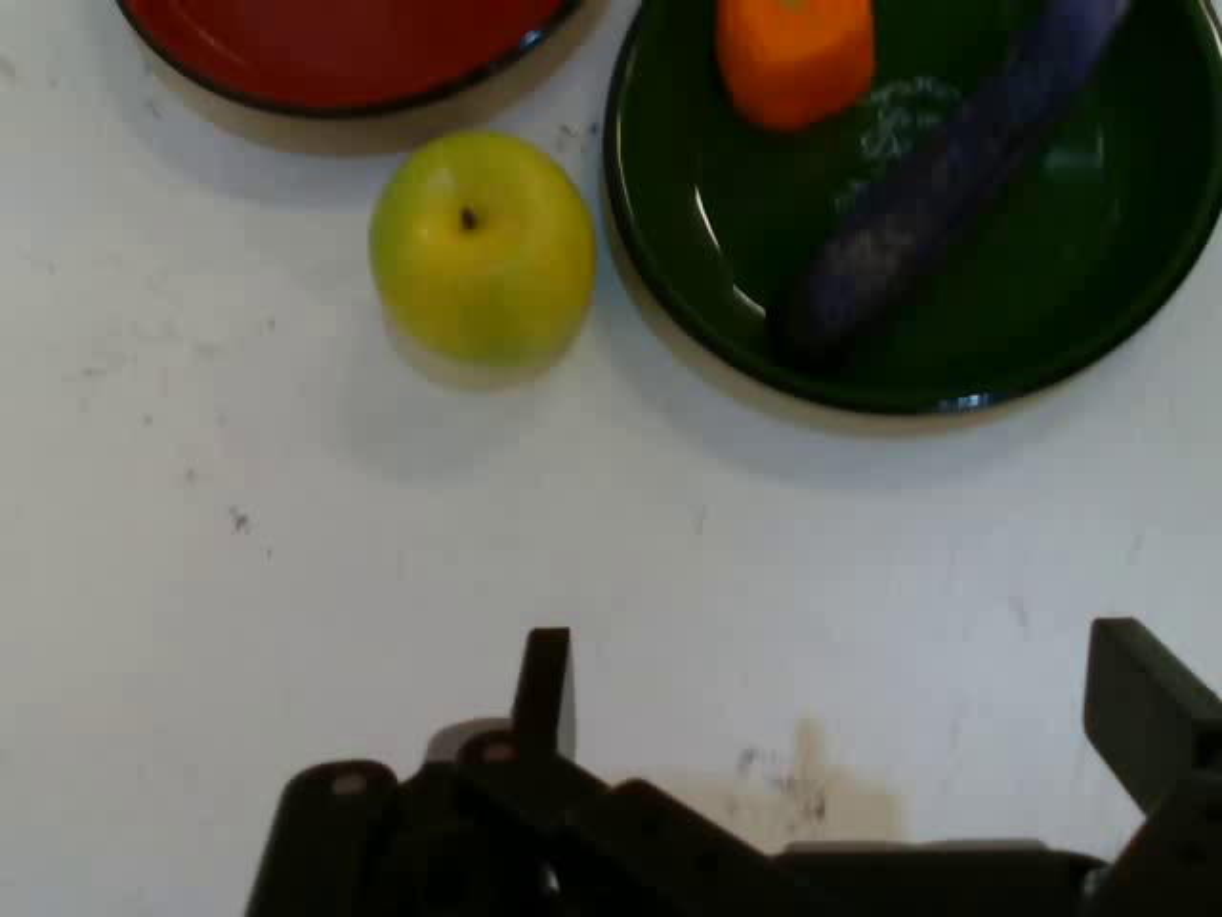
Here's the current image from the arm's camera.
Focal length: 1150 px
Q: Determine if the green plate at (722, 205) sits right or left of the green apple in the picture.
A: Right.
Q: which direction does the red plate at (319, 58) need to be dragged to reach the green plate at (722, 205), right or left?
A: Right.
Q: Does the green apple measure less than 43 mm in width? Answer yes or no.
A: No.
Q: To land on the green plate at (722, 205), should the red plate at (319, 58) move up or down on screen?
A: Down.
Q: Relative to the photo, should the green apple be pushed down or up so it arrives at the red plate at (319, 58)?
A: Up.
